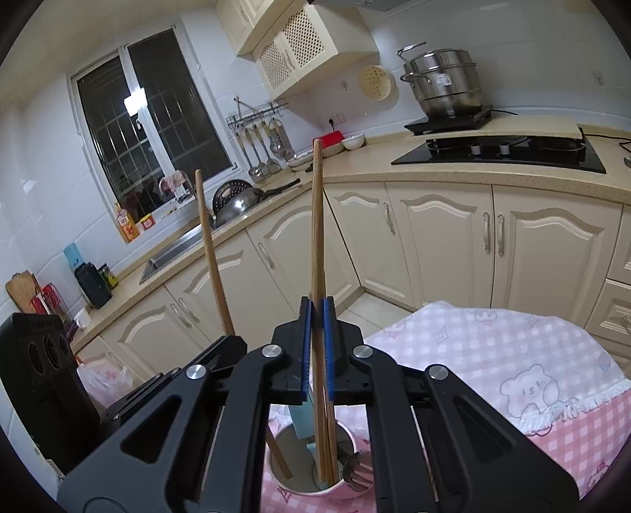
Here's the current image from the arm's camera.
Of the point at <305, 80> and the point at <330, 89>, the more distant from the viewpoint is the point at <330, 89>.
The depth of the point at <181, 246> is 1210mm.
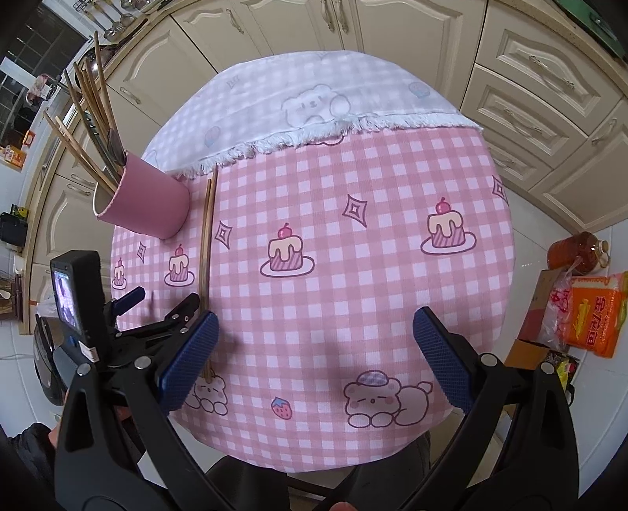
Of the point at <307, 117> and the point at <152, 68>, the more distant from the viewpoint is the point at <152, 68>.
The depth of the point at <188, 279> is 262mm.
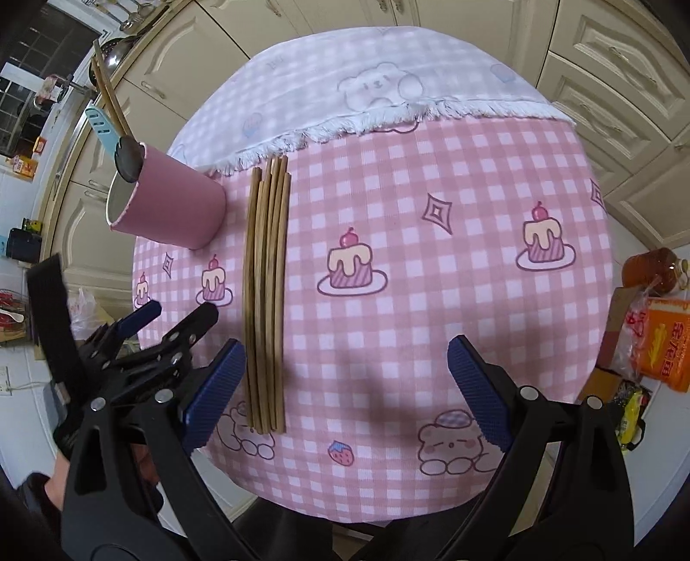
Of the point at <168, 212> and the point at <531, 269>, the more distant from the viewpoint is the point at <168, 212>.
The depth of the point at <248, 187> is 248mm.
